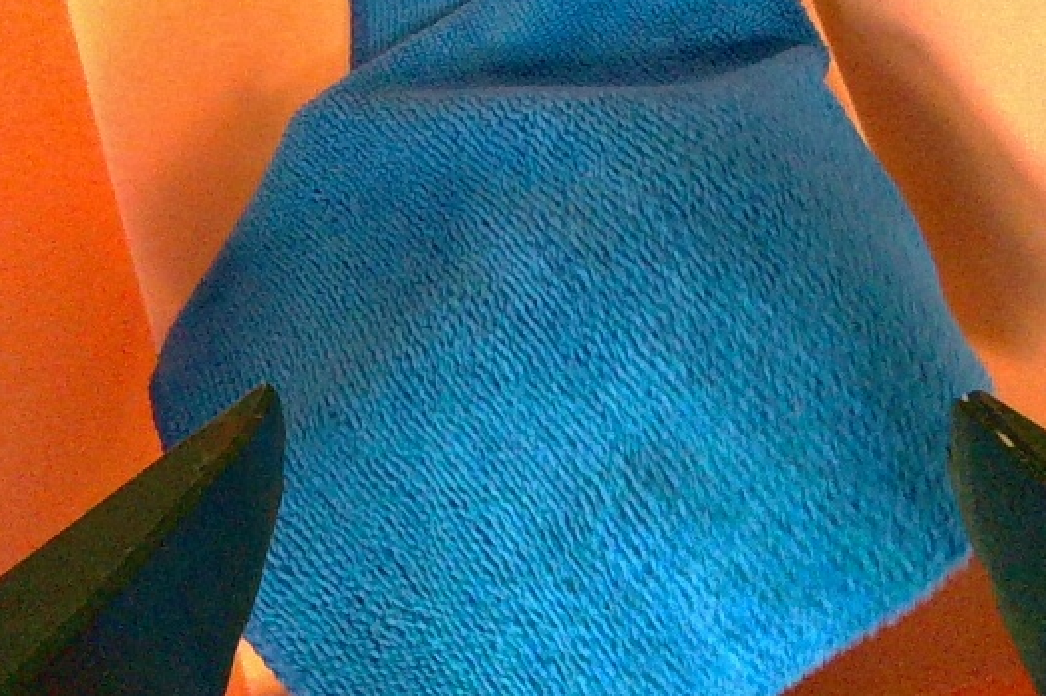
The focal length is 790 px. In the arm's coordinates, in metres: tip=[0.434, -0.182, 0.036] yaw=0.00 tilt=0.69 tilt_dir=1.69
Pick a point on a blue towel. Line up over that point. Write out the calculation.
Blue towel: pixel (579, 283)
Going straight down, the gripper lands at: (602, 394)
Gap right in the picture: about -0.004 m
Gap up in the picture: about 0.021 m
Picture right, in the arm's axes = (cos(yaw), sin(yaw)) = (cos(0.00), sin(0.00)) = (1.000, 0.000)
Picture up, in the arm's axes = (-sin(yaw), cos(yaw)) = (0.000, 1.000)
Move = gap right * picture right + gap up * picture up = -0.004 * (1.000, 0.000) + 0.021 * (0.000, 1.000) = (-0.004, 0.021) m
Target = tip + move = (0.434, -0.182) + (-0.004, 0.021) = (0.430, -0.161) m
Length of the move = sqrt((-0.004)^2 + 0.021^2) = 0.021 m
Lined up before the move (within 0.02 m)? 0.021 >= 0.02, so no
